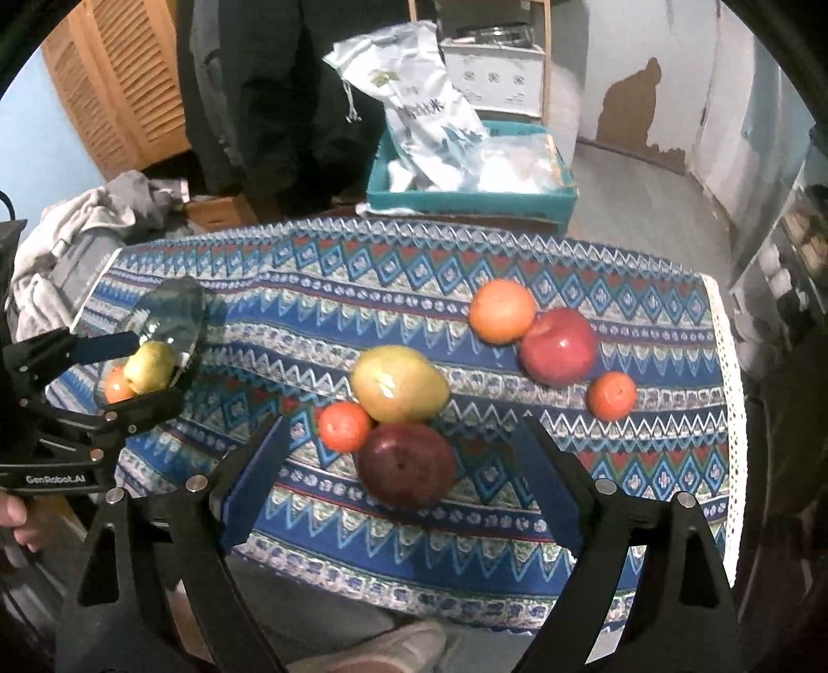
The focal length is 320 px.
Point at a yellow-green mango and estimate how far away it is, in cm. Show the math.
Location: (399, 390)
Opposite edges: (350, 385), (448, 382)
Size in the image = √((448 - 350)² + (385 - 382)²) = 98 px
Real size ≈ 7.9 cm
Distance from the camera = focal length · real size / size in the image = 320 · 7.9 / 98 = 25.8 cm
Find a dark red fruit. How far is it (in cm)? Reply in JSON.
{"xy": [407, 464], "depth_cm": 20.6}
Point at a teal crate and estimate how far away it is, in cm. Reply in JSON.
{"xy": [466, 198], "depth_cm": 45.9}
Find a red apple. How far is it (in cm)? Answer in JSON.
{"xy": [558, 347], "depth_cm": 23.9}
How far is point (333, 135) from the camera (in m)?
0.563
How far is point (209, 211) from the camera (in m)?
0.871
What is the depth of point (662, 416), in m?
0.233
